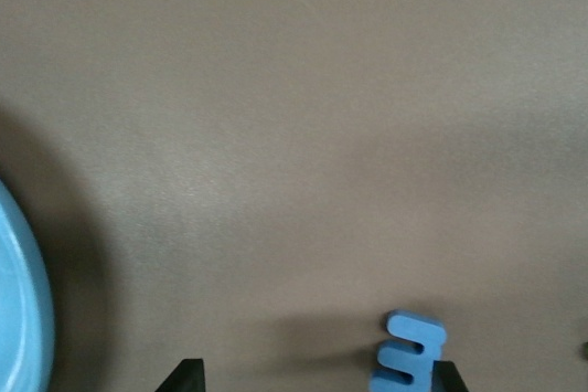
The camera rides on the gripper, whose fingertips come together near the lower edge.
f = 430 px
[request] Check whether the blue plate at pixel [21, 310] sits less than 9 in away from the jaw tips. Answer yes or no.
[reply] yes
